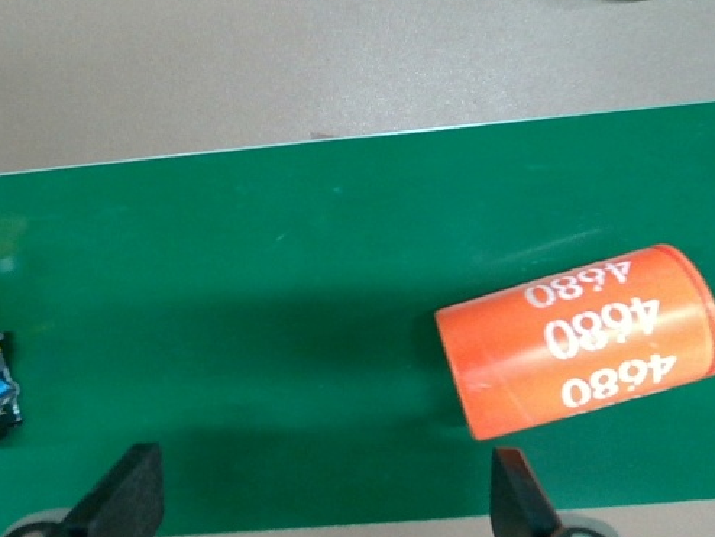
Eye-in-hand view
Query: How much distance separates the camera from the spot at (601, 258)? Reply in plain English.
Result: Approximately 20.1 centimetres.
Query: If I'm looking through this camera, how far away is the spot at (70, 322)? Reply in plain English.
Result: Its depth is about 21.7 centimetres.
Query: Please determine whether the spot at (508, 533) is closer to the camera than the spot at (264, 29). (Y/N)
Result: Y
